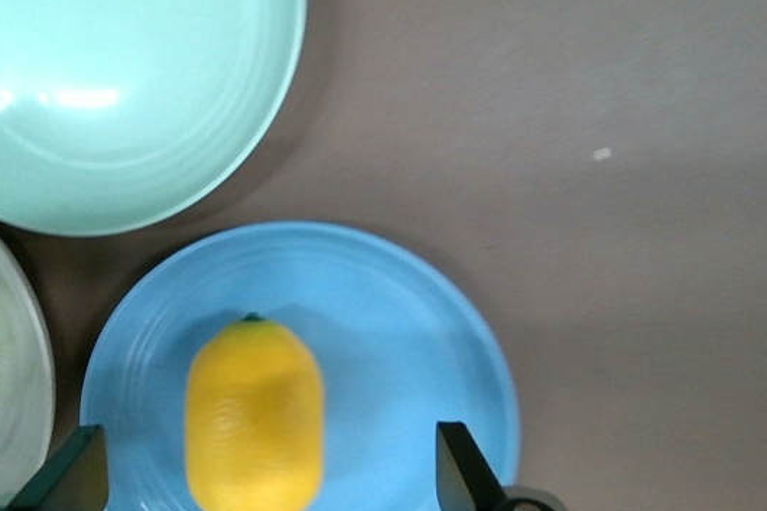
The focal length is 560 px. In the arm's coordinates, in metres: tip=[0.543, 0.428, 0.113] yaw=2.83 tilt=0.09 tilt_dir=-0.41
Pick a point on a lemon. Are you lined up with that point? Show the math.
Lemon: at (254, 422)
Going straight down, the gripper lands at: (295, 355)
Gap right in the image ≈ -0.015 m
Gap up in the image ≈ -0.022 m
Image right, in the arm's axes = (cos(yaw), sin(yaw)) = (cos(2.83), sin(2.83)) = (-0.952, 0.307)
Image up, in the arm's axes = (-sin(yaw), cos(yaw)) = (-0.307, -0.952)
Move = gap right × image right + gap up × image up = -0.015 × (-0.952, 0.307) + (-0.022) × (-0.307, -0.952) = (0.021, 0.016) m
Target = tip + move = (0.543, 0.428) + (0.021, 0.016) = (0.564, 0.444) m
Distance to move = √(0.021² + 0.016²) = 0.026 m
Lined up (within 0.02 m)? 0.026 ≥ 0.02, so no
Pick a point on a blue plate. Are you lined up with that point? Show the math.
Blue plate: at (421, 329)
Going straight down, the gripper lands at: (295, 355)
Gap right in the image ≈ 0.054 m
Gap up in the image ≈ 0.004 m
Image right, in the arm's axes = (cos(yaw), sin(yaw)) = (cos(2.83), sin(2.83)) = (-0.952, 0.307)
Image up, in the arm's axes = (-sin(yaw), cos(yaw)) = (-0.307, -0.952)
Move = gap right × image right + gap up × image up = 0.054 × (-0.952, 0.307) + 0.004 × (-0.307, -0.952) = (-0.053, 0.013) m
Target = tip + move = (0.543, 0.428) + (-0.053, 0.013) = (0.490, 0.441) m
Distance to move = √((-0.053)² + 0.013²) = 0.055 m
Lined up (within 0.02 m)? 0.055 ≥ 0.02, so no
